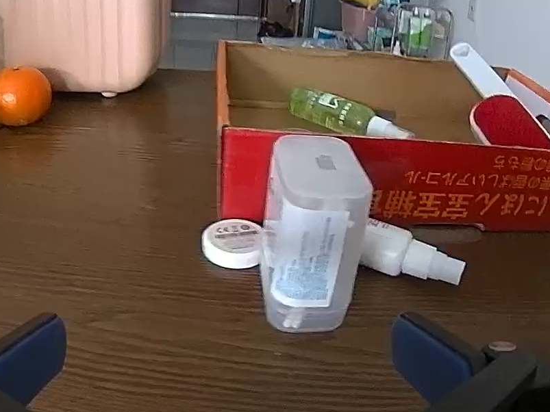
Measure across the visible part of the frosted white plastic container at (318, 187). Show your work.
Physical span ~ 10.2 cm
Edges: (306, 332), (325, 136)
Span in pixels = sqrt((325 - 306)**2 + (332 - 136)**2) = 197 px
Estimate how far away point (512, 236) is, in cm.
34.1
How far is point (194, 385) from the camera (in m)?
0.23
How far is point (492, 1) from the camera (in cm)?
154.3
